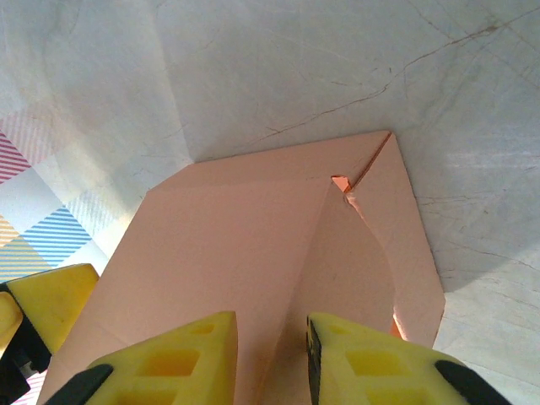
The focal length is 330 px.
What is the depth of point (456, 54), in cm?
10.4
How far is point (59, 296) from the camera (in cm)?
19.8
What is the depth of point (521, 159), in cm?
11.2
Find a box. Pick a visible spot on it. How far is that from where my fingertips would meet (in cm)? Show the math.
Where the fingertips would meet: at (271, 328), depth ~ 9.3 cm
Box: at (278, 235), depth ~ 11.4 cm
Forward = object depth - fingertip depth = 11.4 - 9.3 = 2.1 cm
Right of the fingertips ~ 0.3 cm
Down from the fingertips ~ -2.4 cm
Total distance = sqrt(forward**2 + right**2 + down**2) = sqrt(2.1**2 + 0.3**2 + (-2.4)**2) = 3.2 cm
